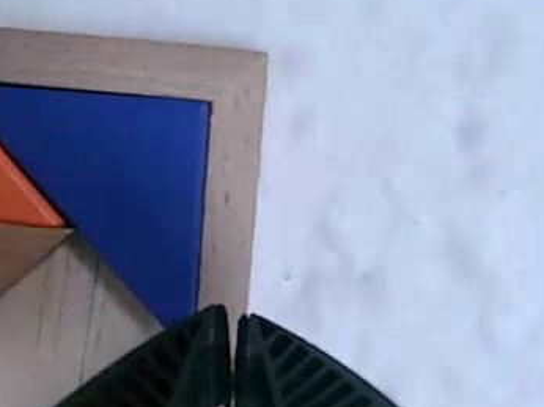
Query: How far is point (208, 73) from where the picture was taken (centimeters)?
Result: ~13.7 cm
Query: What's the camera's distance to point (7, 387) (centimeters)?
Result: ~14.8 cm
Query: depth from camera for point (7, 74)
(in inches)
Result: ~5.4 in
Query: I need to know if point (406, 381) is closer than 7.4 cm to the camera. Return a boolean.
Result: false
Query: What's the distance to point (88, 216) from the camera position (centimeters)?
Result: ~13.7 cm
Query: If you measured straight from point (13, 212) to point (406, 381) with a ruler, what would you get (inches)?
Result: ~3.4 in
